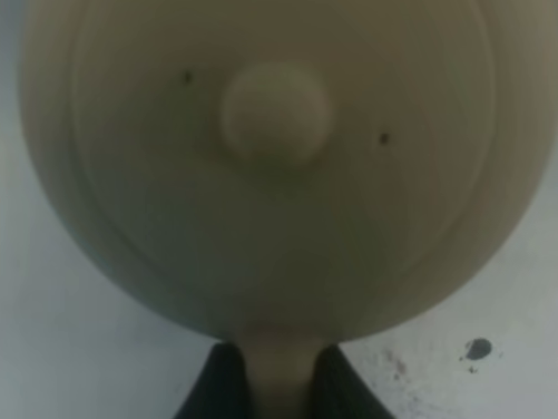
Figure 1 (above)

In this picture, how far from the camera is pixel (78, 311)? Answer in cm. about 17.7 cm
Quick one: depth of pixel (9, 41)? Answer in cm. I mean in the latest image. about 15.8 cm
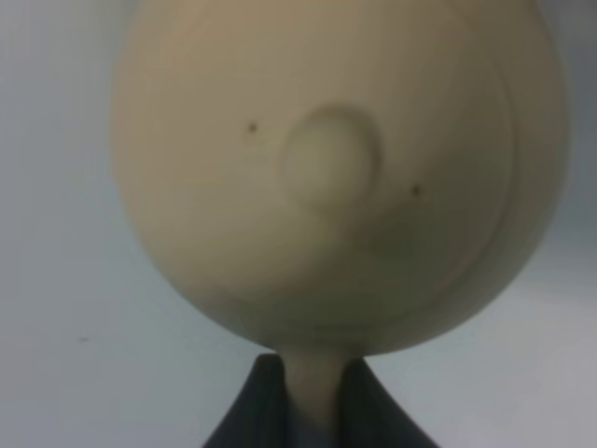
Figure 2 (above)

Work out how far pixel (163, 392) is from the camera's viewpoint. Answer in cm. about 22.7 cm
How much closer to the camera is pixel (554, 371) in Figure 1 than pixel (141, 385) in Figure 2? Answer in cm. 5.3 cm
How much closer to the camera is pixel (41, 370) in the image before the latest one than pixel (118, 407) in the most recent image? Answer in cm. 4.8 cm
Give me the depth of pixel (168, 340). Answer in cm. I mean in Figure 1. about 17.6 cm
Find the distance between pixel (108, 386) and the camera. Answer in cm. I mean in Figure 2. about 22.9 cm
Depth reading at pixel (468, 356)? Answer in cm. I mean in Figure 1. about 17.1 cm
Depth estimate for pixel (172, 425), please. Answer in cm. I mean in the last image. about 22.9 cm
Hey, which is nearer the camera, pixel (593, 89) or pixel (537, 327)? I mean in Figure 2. pixel (593, 89)
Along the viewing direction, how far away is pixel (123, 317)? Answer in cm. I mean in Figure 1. about 17.6 cm
